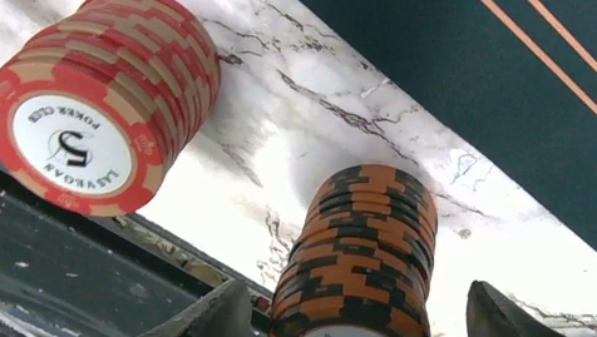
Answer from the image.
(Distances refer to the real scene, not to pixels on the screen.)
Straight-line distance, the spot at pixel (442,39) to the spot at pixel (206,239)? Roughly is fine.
My estimate is 11 centimetres.
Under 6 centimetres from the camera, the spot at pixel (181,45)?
no
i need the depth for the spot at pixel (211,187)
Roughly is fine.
Approximately 18 centimetres.
